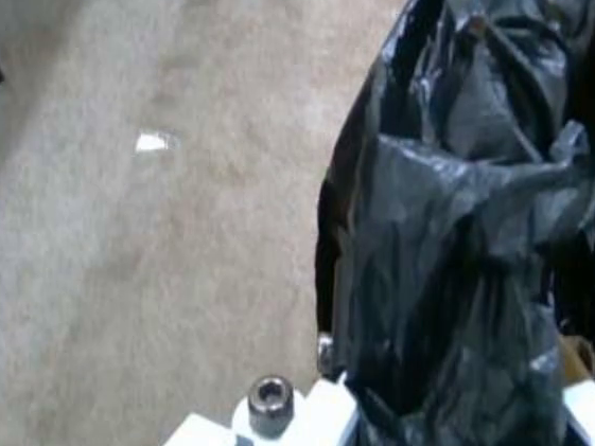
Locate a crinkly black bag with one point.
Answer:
[456, 285]

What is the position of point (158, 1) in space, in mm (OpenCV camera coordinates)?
(-205, -249, 816)

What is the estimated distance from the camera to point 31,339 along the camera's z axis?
20.56 inches

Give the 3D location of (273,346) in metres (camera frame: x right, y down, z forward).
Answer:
(-0.024, 0.096, 0.542)

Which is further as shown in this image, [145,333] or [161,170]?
[161,170]

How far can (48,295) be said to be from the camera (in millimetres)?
548

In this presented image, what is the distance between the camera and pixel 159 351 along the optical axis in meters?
0.528

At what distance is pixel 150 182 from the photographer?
63.7cm

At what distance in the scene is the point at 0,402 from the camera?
0.489m

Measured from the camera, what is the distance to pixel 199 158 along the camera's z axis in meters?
0.666

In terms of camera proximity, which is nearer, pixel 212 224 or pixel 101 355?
pixel 101 355

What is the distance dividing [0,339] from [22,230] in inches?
3.95

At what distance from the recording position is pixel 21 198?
60.5 cm

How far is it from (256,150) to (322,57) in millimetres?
186

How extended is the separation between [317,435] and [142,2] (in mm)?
811

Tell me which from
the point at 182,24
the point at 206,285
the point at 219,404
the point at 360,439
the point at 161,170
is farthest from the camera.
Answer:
the point at 182,24

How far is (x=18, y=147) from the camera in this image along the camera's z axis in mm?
642

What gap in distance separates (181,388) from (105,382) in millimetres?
69
